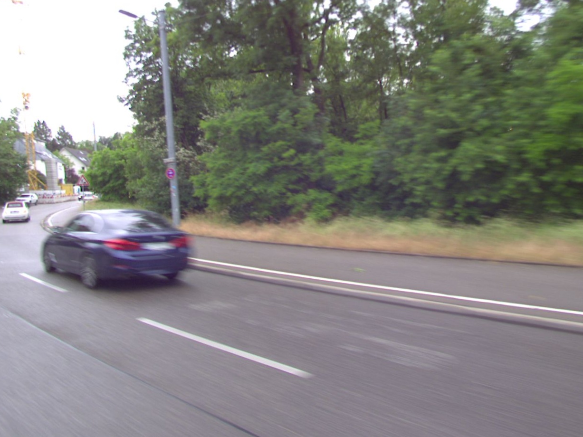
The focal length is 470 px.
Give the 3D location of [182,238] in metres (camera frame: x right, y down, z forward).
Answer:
(-1.79, 0.31, 7.73)

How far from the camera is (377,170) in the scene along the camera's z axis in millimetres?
17140

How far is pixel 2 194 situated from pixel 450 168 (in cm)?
6611

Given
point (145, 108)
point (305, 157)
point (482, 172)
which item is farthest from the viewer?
point (145, 108)

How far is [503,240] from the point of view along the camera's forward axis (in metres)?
10.0

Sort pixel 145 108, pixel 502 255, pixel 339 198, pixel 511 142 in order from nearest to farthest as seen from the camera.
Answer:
1. pixel 502 255
2. pixel 511 142
3. pixel 339 198
4. pixel 145 108

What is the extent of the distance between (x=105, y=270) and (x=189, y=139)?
29.7 m

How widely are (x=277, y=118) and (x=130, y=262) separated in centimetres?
1290

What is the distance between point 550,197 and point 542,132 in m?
1.70

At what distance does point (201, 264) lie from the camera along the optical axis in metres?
7.84

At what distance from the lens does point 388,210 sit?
18.4 metres

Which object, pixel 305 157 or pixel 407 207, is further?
pixel 305 157

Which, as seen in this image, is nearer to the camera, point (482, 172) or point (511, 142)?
point (511, 142)

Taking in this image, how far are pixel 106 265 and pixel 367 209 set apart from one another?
1185 cm

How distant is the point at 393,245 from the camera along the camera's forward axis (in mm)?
11094

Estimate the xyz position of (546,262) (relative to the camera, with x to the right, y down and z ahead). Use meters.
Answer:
(4.60, 0.77, 8.75)

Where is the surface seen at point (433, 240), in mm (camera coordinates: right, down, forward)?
(3166, 476, 10727)

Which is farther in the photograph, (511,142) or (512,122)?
(512,122)

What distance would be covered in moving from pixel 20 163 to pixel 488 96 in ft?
221

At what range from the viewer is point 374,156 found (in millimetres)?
20063

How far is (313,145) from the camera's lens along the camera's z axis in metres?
20.4

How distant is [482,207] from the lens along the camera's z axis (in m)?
13.8

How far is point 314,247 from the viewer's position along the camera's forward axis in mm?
12691
